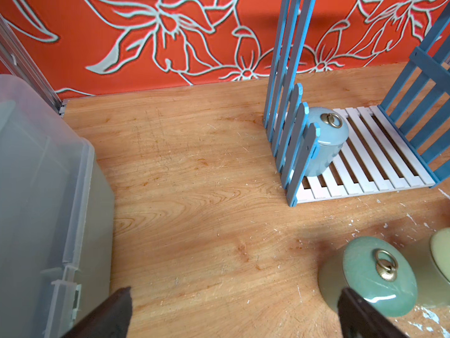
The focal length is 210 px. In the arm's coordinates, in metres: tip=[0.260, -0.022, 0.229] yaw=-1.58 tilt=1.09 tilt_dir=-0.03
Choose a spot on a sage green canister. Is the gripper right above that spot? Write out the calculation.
Sage green canister: at (370, 267)
Where the gripper would land: (226, 323)
Gap right in the picture ≈ 0.156 m
Gap up in the picture ≈ 0.044 m
Picture right, in the arm's axes = (cos(yaw), sin(yaw)) = (cos(-1.58), sin(-1.58)) = (-0.009, -1.000)
Picture up, in the arm's axes = (-sin(yaw), cos(yaw)) = (1.000, -0.009)
Move = gap right * picture right + gap up * picture up = 0.156 * (-0.009, -1.000) + 0.044 * (1.000, -0.009) = (0.043, -0.156) m
Goal = tip + move = (0.260, -0.022) + (0.043, -0.156) = (0.303, -0.178) m
Distance to move = sqrt(0.043^2 + (-0.156)^2) = 0.162 m
Lined up (within 0.02 m)? 0.162 >= 0.02, so no
